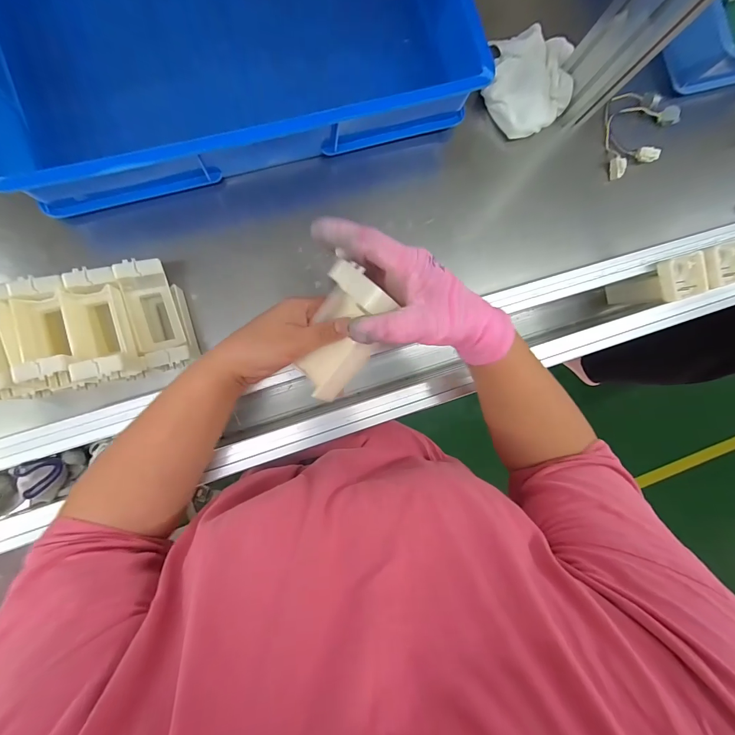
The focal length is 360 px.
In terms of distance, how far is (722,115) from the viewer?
2.209 ft

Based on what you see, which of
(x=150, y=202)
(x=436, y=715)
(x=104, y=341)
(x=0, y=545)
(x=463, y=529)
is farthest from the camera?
(x=150, y=202)

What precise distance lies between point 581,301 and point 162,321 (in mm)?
614

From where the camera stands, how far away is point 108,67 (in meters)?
0.487

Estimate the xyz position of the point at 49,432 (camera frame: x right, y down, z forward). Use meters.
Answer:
(-0.301, 0.061, 0.339)

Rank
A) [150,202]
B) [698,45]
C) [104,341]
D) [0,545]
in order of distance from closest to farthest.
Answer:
[0,545]
[104,341]
[150,202]
[698,45]

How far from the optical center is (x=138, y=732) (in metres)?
0.156

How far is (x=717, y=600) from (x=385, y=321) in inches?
9.55

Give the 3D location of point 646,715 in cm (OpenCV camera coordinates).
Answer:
(11.8, 14.7, 15.2)

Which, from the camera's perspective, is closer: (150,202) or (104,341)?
(104,341)

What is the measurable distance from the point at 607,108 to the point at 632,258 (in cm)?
33.2

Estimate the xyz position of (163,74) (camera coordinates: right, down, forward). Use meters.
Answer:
(-0.284, -0.407, 0.497)

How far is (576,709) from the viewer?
0.156 metres

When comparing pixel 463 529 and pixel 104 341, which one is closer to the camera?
pixel 463 529

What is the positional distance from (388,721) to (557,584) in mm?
112

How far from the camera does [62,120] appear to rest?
46.8 centimetres

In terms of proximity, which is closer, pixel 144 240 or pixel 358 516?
pixel 358 516

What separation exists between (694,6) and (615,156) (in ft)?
0.662

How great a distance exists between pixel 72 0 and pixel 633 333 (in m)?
0.843

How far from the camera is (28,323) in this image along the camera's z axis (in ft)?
1.314

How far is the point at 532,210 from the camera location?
0.654 meters

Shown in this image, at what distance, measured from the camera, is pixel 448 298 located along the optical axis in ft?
0.873

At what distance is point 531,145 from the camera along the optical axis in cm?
59.6
